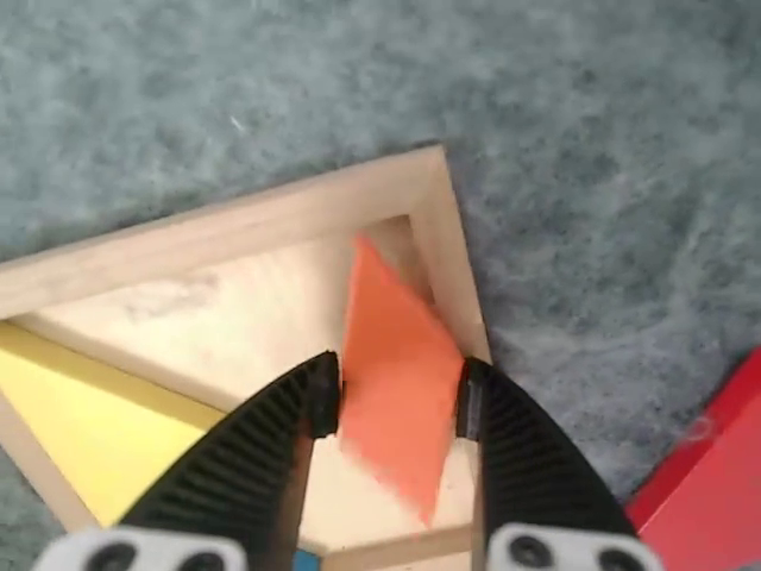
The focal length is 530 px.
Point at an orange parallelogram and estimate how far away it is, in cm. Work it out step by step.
Position in the image: (388, 322)
Endpoints: (343, 376), (456, 387)
Size in the image = sqrt((456 - 343)**2 + (387 - 376)**2) = 114 px
Real size ~ 2.6 cm
Distance = focal length * real size / size in the image = 530 * 2.6 / 114 = 12.1 cm
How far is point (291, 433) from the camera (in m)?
0.098
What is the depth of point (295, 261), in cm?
11.8
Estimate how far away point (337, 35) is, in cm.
9.9
